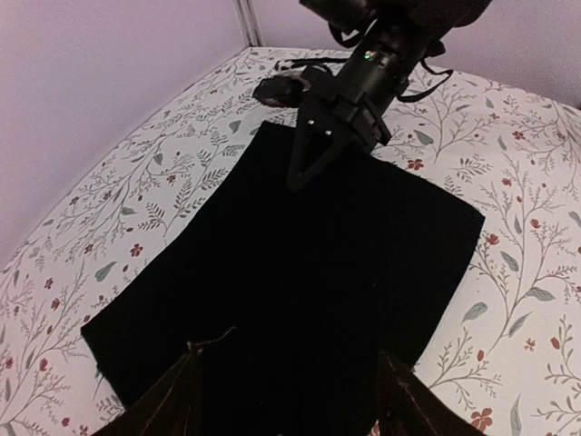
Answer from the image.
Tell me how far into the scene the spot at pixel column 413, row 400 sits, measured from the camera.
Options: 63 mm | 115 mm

63 mm

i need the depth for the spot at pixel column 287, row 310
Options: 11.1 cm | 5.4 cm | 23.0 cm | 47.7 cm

23.0 cm

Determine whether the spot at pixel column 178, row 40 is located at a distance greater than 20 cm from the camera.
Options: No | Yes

Yes

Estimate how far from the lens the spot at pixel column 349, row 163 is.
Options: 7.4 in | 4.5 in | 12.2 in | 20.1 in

12.2 in

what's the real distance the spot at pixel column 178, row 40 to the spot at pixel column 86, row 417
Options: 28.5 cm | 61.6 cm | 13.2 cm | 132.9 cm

61.6 cm

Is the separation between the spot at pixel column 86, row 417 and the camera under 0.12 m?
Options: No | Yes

No

